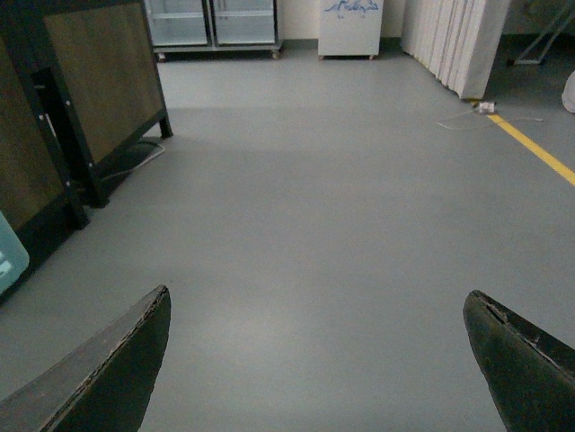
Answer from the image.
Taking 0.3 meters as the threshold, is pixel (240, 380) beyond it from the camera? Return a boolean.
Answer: True
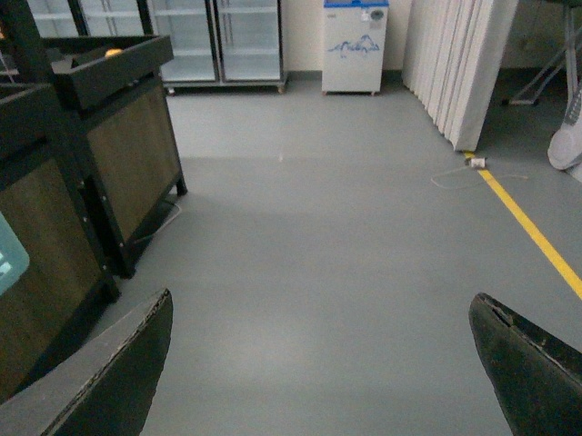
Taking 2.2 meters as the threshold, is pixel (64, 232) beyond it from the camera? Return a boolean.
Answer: False
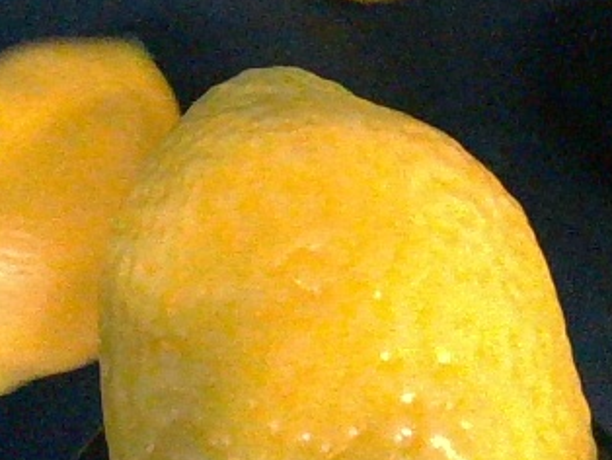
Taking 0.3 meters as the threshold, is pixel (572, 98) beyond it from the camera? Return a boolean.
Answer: False
